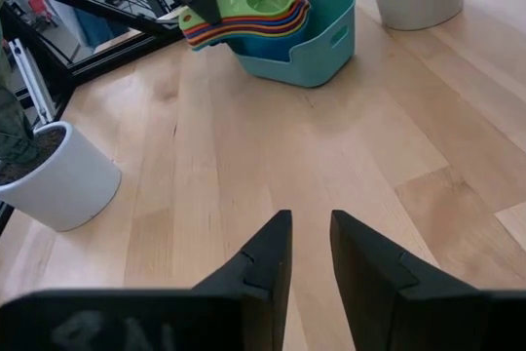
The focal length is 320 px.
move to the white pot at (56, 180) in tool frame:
Left: 22.5 centimeters, then down: 5.3 centimeters, then forward: 18.1 centimeters.
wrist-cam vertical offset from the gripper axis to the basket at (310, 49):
Up: 6.3 centimeters.
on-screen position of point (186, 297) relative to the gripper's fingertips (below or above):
Below.
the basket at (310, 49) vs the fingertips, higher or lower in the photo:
Higher.
